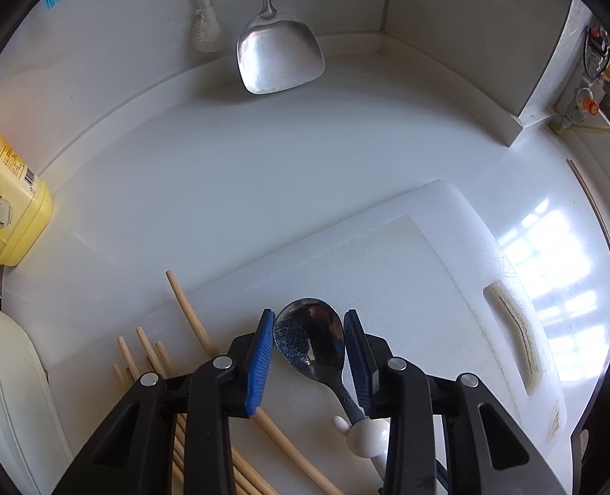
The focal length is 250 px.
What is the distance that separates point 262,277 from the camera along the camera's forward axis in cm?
13.8

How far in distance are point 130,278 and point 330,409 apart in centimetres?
15.7

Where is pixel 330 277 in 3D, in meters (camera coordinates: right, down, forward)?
(0.014, 0.017, 0.137)

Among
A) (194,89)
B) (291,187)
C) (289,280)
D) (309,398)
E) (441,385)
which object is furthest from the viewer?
(194,89)

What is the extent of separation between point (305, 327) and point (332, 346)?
0.01m

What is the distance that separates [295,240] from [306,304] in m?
0.05

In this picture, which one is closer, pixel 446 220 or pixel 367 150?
pixel 446 220

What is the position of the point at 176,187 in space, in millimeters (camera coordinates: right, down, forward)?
(-105, -50, 178)

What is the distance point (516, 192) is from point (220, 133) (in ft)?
0.99

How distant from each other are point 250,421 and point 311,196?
0.482 ft

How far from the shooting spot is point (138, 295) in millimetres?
139

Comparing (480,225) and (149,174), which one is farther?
(149,174)

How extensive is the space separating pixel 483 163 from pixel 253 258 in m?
0.24

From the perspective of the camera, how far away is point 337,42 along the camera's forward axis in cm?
26.9

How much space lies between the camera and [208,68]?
0.22m

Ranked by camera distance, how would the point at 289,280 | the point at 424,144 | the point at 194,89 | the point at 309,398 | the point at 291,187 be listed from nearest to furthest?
the point at 309,398
the point at 289,280
the point at 291,187
the point at 424,144
the point at 194,89

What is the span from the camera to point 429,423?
0.05 metres

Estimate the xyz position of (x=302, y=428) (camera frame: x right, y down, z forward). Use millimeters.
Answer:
(-2, 92, 102)

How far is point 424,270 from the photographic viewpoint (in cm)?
13.8

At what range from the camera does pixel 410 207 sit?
0.518 ft

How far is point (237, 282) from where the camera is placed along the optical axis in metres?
0.14

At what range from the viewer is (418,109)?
0.746 ft

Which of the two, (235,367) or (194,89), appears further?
(194,89)
